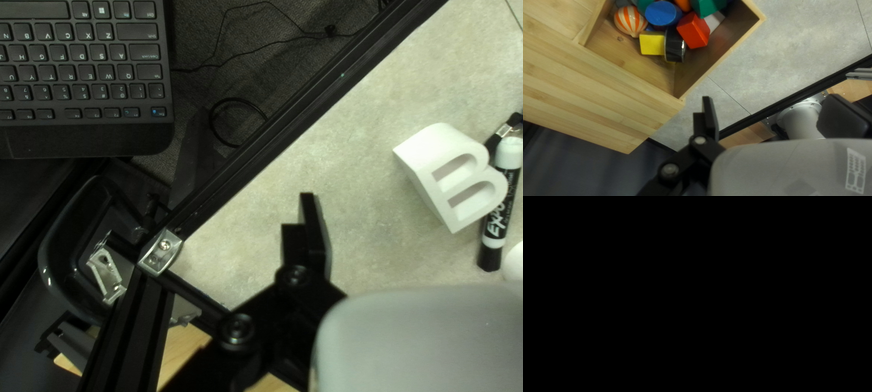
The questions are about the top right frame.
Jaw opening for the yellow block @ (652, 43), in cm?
4 cm
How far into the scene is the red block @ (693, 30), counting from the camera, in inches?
11 in
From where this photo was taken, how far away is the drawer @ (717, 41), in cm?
29 cm
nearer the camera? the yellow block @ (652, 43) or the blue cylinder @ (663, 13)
the blue cylinder
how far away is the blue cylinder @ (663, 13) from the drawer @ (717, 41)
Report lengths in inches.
3 in
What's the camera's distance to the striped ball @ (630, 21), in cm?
30 cm
